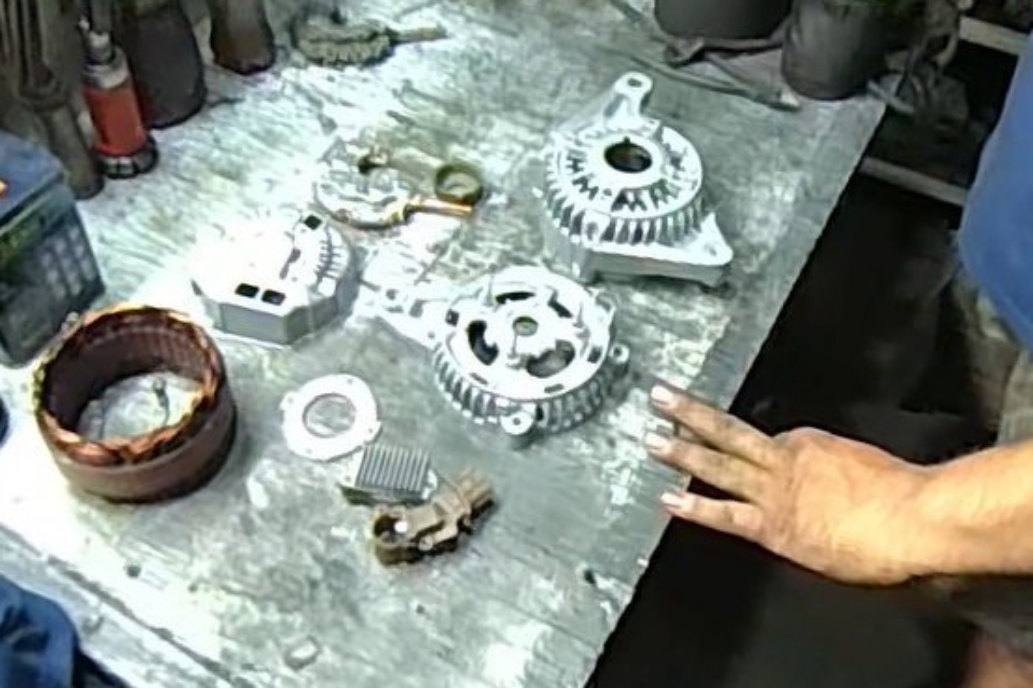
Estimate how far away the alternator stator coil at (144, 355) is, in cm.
69.2
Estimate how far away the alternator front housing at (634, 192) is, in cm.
83.0
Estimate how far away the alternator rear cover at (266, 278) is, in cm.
78.6
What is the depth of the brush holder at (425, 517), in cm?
66.5
